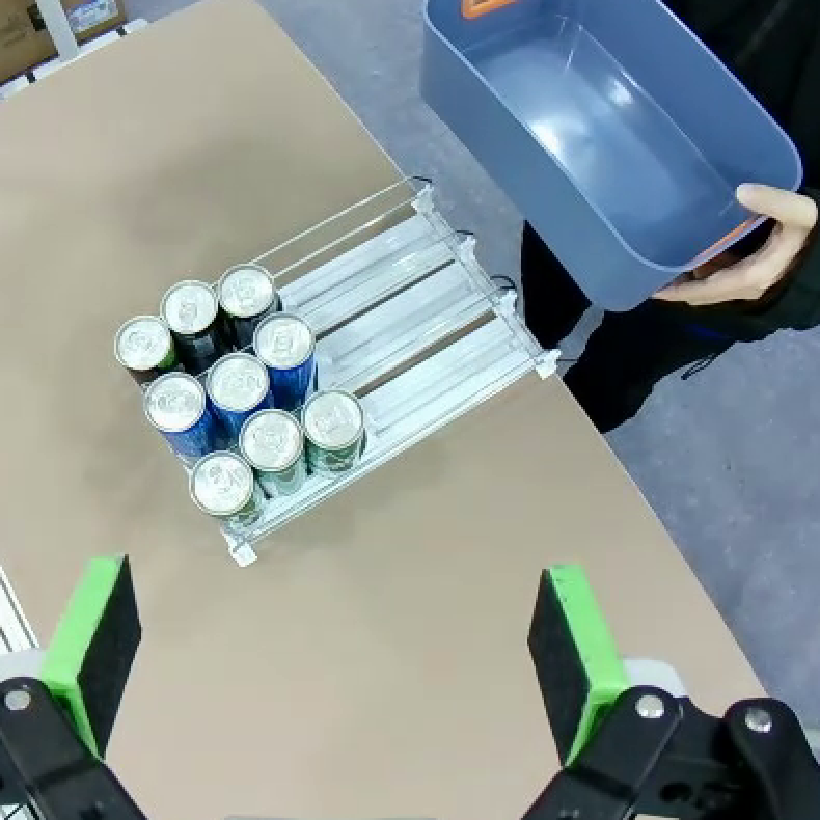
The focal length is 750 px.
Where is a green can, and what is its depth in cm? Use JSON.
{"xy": [331, 416], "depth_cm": 60.1}
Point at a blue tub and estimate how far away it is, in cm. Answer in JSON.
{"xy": [580, 92], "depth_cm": 58.9}
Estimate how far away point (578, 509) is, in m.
0.709
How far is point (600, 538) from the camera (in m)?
0.698
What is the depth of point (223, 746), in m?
0.643
